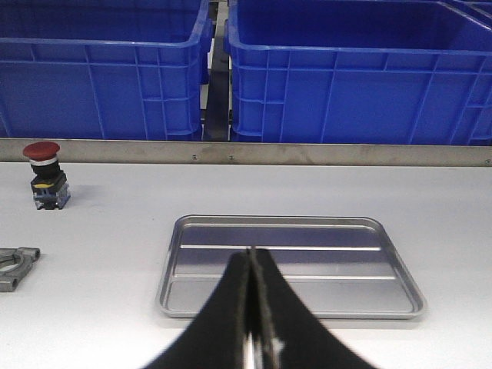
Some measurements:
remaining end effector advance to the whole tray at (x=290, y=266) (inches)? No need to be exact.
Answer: 9
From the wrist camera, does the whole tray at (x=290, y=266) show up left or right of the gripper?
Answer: right
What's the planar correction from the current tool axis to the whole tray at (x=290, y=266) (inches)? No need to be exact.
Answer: right 2, then down 6
